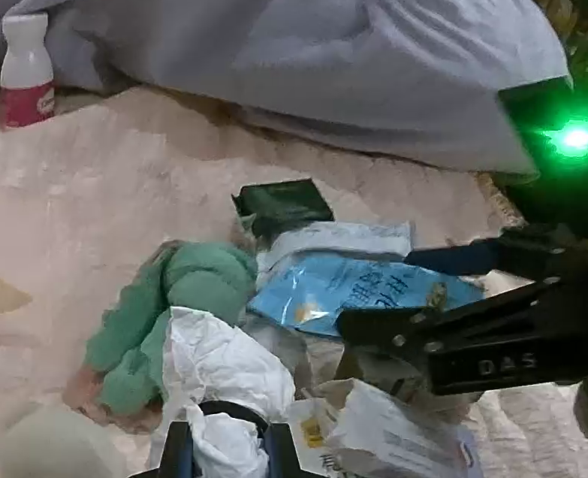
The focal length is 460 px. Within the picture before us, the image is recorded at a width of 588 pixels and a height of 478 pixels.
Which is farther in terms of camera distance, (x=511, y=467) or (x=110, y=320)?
(x=511, y=467)

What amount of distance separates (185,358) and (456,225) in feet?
1.144

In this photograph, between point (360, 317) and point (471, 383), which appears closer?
point (471, 383)

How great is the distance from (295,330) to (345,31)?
0.248 meters

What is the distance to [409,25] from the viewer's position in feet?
1.135

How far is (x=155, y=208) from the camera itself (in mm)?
333

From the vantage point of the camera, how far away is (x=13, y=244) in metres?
0.270

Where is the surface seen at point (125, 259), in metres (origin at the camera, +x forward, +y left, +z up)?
(0.294, 0.111, -0.012)

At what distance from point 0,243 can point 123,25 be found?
0.212 metres

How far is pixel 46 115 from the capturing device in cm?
35.4

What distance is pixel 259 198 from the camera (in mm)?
328

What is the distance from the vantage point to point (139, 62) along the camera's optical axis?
0.375 m

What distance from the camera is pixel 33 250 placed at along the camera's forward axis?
27.3 cm

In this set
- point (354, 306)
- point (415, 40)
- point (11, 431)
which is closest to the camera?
point (11, 431)

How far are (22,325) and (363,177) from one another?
300 millimetres

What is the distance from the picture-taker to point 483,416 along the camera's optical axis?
27.8 centimetres

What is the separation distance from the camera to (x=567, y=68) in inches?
17.30

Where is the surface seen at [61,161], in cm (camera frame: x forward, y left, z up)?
(32.6, 17.7, 6.6)

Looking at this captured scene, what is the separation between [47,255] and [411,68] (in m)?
0.301

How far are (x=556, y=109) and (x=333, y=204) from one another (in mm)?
261

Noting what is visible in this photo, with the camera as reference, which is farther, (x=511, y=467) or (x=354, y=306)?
(x=511, y=467)

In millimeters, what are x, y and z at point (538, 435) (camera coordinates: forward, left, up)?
(271, -178, -126)

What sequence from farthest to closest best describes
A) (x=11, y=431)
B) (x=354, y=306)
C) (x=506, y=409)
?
(x=506, y=409) → (x=354, y=306) → (x=11, y=431)
